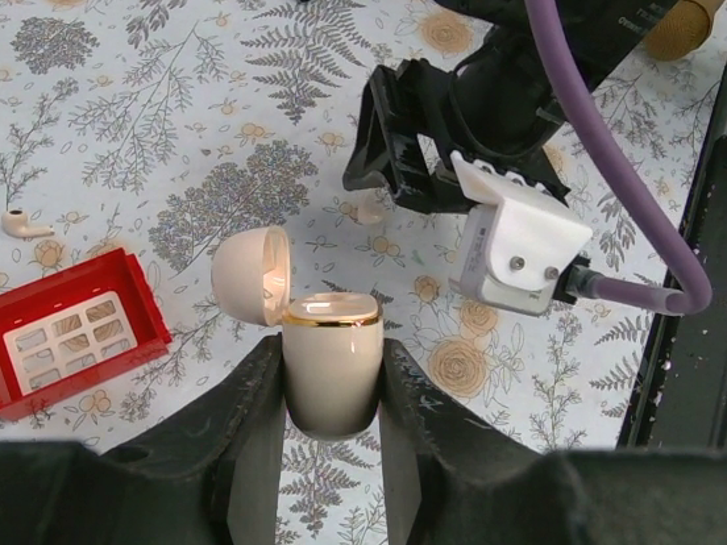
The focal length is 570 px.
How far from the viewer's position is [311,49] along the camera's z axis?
461 millimetres

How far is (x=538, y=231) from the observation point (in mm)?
237

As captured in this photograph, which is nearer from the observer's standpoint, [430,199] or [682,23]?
[430,199]

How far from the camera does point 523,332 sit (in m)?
0.391

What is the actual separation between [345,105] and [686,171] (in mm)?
282

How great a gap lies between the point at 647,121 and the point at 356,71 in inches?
9.77

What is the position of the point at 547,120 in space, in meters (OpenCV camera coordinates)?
(0.086, -0.072, 0.272)

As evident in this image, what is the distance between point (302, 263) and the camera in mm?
385

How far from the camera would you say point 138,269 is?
1.104 feet

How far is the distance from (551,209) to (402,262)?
16.3cm

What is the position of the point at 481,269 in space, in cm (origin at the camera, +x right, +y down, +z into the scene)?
(4.9, -0.1, 23.8)

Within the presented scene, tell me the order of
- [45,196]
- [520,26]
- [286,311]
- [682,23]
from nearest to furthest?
[286,311], [520,26], [45,196], [682,23]

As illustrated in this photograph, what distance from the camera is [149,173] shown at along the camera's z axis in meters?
0.394

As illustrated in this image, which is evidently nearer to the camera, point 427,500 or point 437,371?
point 427,500

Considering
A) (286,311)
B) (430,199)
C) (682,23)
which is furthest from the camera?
(682,23)

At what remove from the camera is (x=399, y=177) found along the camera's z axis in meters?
0.273

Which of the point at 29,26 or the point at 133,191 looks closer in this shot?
the point at 133,191

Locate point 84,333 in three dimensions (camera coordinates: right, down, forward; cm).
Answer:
(-17.3, 3.8, 34.2)

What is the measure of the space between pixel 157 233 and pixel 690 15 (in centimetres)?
46.2

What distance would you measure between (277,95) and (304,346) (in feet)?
1.180

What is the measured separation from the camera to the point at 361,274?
0.389 m

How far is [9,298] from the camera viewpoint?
31.7cm

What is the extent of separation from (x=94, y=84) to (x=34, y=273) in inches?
6.08
